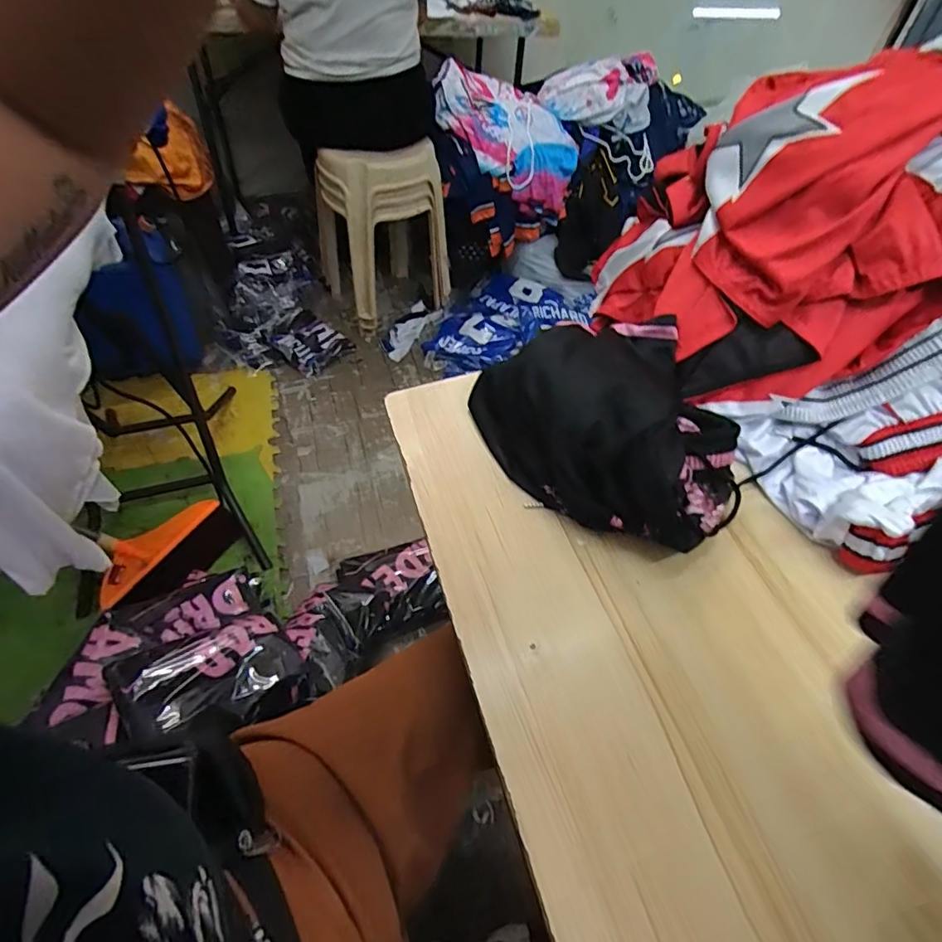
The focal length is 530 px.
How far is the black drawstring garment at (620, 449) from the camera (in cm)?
53.7
